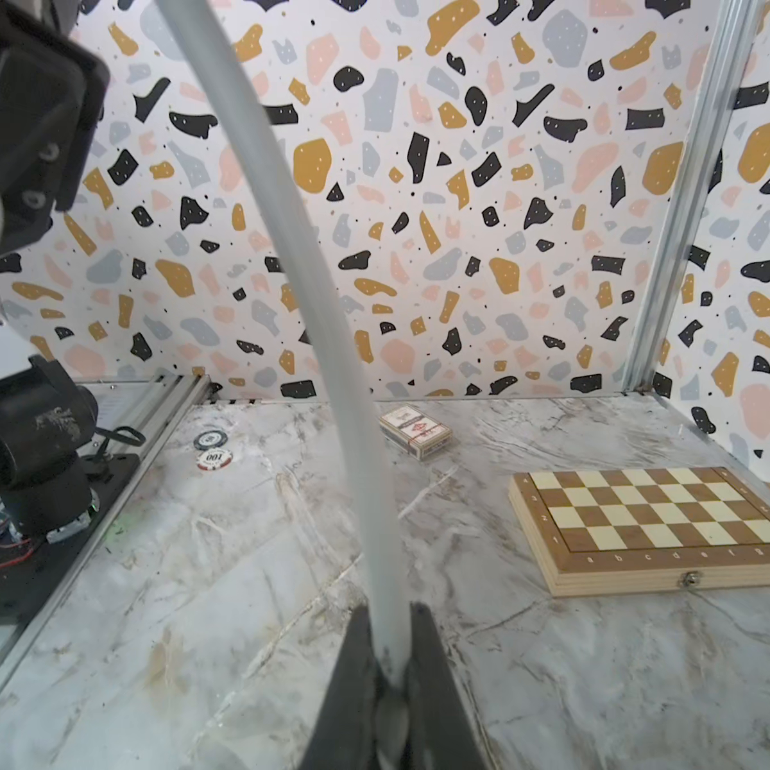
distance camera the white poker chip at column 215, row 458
52.0 centimetres
